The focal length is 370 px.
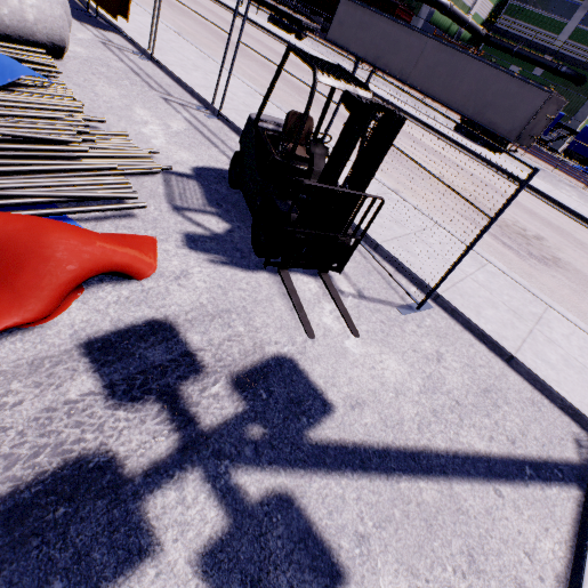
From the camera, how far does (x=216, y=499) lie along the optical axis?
2.59 meters

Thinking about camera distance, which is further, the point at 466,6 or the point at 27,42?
the point at 466,6

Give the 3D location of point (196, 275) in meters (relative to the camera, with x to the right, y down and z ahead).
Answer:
(-1.10, -0.21, 4.07)

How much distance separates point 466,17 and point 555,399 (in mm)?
45451

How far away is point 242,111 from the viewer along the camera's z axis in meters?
8.47

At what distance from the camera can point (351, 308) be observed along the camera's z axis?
4.76m

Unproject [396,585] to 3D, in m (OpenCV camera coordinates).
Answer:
(0.70, 1.99, 2.70)

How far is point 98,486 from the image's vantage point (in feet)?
7.75

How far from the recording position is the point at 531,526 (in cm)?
349

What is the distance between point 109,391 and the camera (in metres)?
2.80

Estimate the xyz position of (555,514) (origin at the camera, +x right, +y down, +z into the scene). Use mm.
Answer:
(2459, 2065, 3709)

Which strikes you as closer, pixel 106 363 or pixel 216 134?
pixel 106 363

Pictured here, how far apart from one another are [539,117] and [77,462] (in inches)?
932

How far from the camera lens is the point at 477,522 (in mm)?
3305

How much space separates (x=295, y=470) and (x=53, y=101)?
590cm

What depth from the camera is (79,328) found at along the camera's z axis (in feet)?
10.0

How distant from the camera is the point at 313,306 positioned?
14.7 feet

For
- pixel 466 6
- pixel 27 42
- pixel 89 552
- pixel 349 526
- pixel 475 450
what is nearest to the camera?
pixel 89 552

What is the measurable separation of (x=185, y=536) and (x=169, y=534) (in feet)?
0.33

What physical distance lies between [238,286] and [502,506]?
331cm

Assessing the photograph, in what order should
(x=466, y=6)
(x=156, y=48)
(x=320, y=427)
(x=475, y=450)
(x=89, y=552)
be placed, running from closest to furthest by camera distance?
(x=89, y=552), (x=320, y=427), (x=475, y=450), (x=156, y=48), (x=466, y=6)

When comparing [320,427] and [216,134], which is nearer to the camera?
[320,427]

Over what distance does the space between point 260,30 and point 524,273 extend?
2375 centimetres
